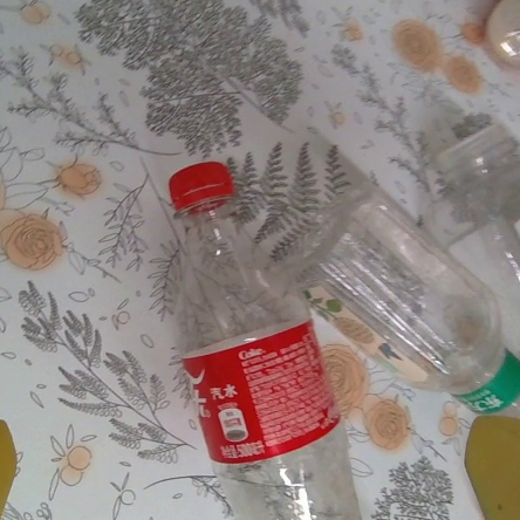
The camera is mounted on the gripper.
The straight-line distance between the gripper tips and the red-capped bottle at x=275, y=436 is 89 mm.
